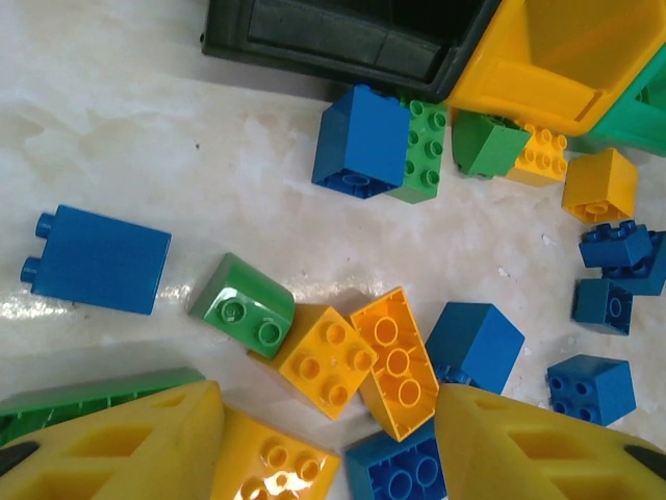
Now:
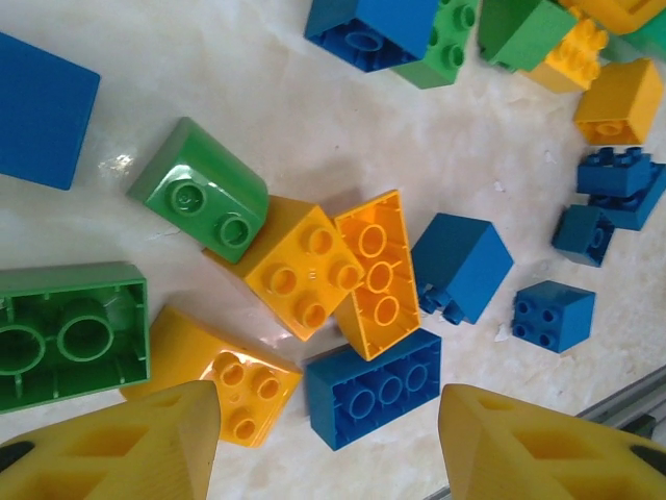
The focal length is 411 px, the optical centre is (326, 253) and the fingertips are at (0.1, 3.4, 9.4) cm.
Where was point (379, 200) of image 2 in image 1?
[386, 296]
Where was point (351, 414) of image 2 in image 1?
[390, 496]
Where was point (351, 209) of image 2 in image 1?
[363, 307]
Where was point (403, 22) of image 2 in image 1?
[380, 164]
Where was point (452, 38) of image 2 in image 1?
[427, 164]
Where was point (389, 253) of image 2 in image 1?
[403, 341]
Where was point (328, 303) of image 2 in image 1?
[349, 384]
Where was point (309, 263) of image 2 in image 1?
[329, 352]
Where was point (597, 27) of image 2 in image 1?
[554, 133]
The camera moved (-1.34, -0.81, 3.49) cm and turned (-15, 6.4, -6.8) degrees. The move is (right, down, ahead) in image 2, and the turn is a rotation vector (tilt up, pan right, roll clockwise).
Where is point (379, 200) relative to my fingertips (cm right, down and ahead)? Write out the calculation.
In image 1: (386, 296)
Lens distortion: small
Without the rotation = (386, 296) rotated by (15, -6.4, 6.8) degrees = (341, 192)
Parallax in x = 341 - 379 = -38 px
Pixels from centre = 341 - 326 = 15 px
Depth = (focal length × move right - pixels from centre × move ahead) / parallax = (411 × (-1.34) - 15 × 3.49) / (-38) = (-550.74 - 52.35) / (-38) = -603.09 / (-38) = 15.9 cm
Right of the camera = (x - centre x) × depth / focal length = (379 - 326) × 15.9 / 411 = 2.1 cm
Down from the camera = (y - centre y) × depth / focal length = (200 - 253) × 15.9 / 411 = -2.1 cm
Offset = (right, down, depth) - fingertips = (2.1, -2.1, 15.9) - (0.1, 3.4, 9.4) = (2.0, -5.5, 6.5) cm
Would the fingertips close on that exact spot? no
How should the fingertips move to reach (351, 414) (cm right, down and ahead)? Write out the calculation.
In image 1: (390, 496)
Lens distortion: small
Without the rotation = (390, 496) rotated by (15, -6.4, 6.8) degrees = (319, 369)
Parallax in y = 369 - 414 = -45 px
Pixels from centre = 369 - 253 = 116 px
Depth = (focal length × move down - pixels from centre × move ahead) / parallax = (411 × (-0.81) - 116 × 3.49) / (-45) = (-332.91 - 404.84) / (-45) = -737.75 / (-45) = 16.4 cm
Right of the camera = (x - centre x) × depth / focal length = (351 - 326) × 16.4 / 411 = 1.0 cm
Down from the camera = (y - centre y) × depth / focal length = (414 - 253) × 16.4 / 411 = 6.4 cm
Offset = (right, down, depth) - fingertips = (1.0, 6.4, 16.4) - (0.1, 3.4, 9.4) = (0.9, 3.0, 7.0) cm
Would the fingertips close on that exact spot? no
